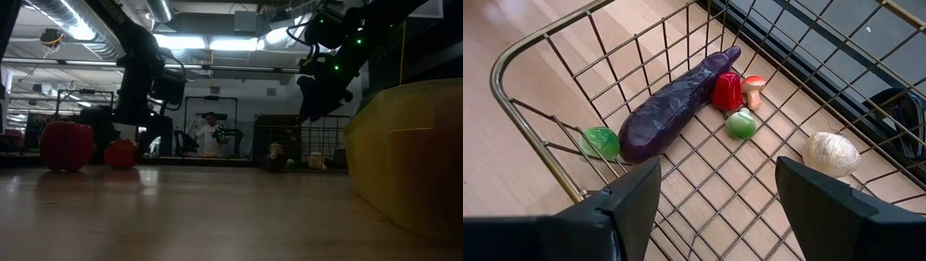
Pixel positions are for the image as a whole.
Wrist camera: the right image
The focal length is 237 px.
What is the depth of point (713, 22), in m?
0.30
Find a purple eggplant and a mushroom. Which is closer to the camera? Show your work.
Purple eggplant: at (673, 108), depth: about 21.2 cm
Mushroom: at (753, 88), depth: about 25.7 cm
Depths: 21.2 < 25.7
Closer: purple eggplant
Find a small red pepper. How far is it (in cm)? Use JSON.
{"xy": [727, 91], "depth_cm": 24.1}
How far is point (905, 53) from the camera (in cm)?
33.3
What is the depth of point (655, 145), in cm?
19.6
